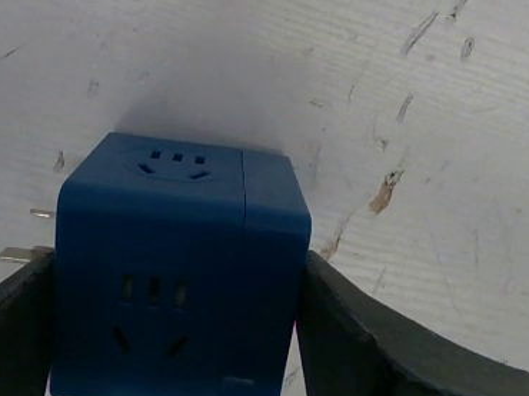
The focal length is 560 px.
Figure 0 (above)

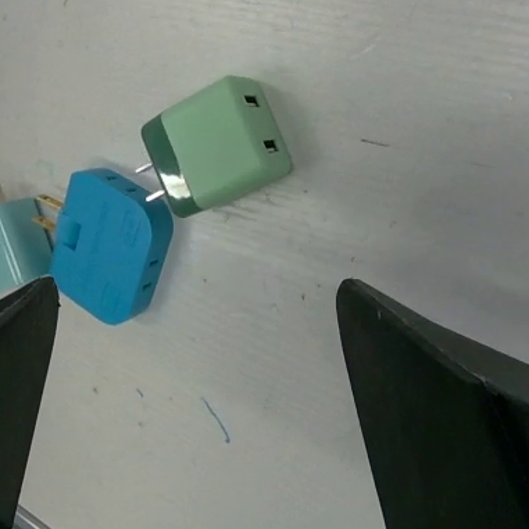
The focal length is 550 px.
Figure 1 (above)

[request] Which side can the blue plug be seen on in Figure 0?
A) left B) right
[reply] A) left
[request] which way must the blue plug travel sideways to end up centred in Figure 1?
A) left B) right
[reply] B) right
